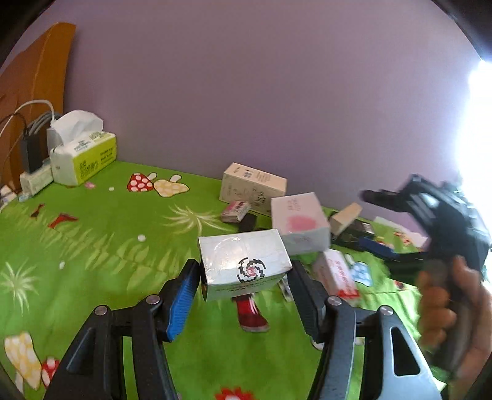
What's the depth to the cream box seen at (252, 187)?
It's about 282 millimetres away.
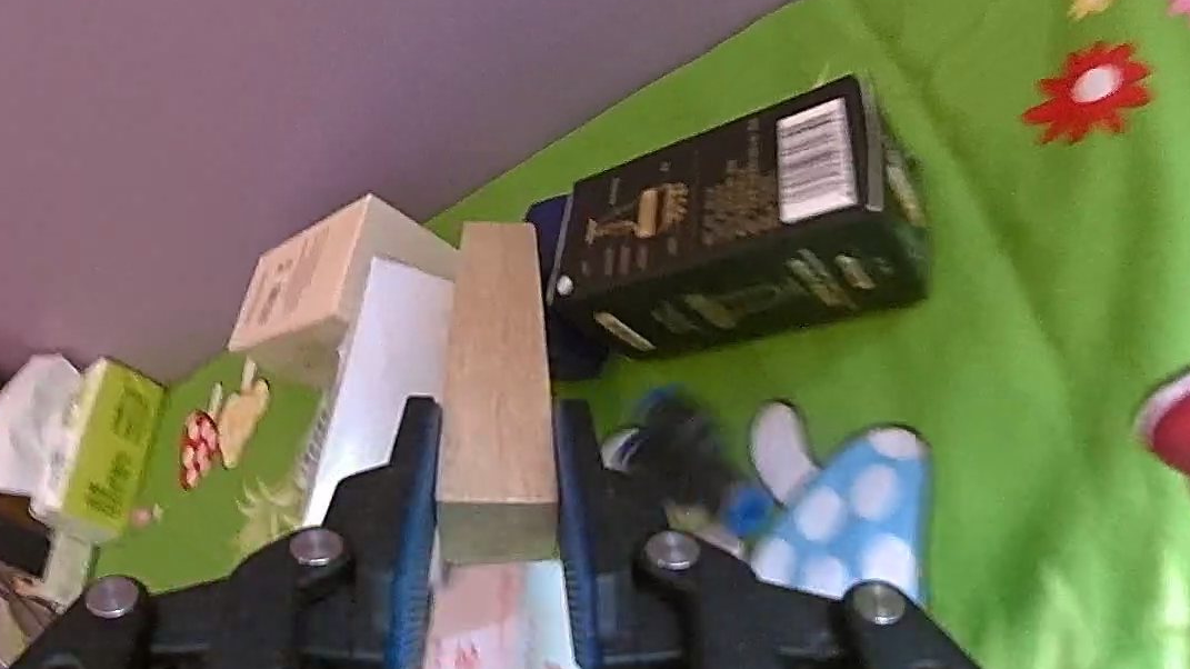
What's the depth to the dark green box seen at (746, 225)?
It's about 139 millimetres away.
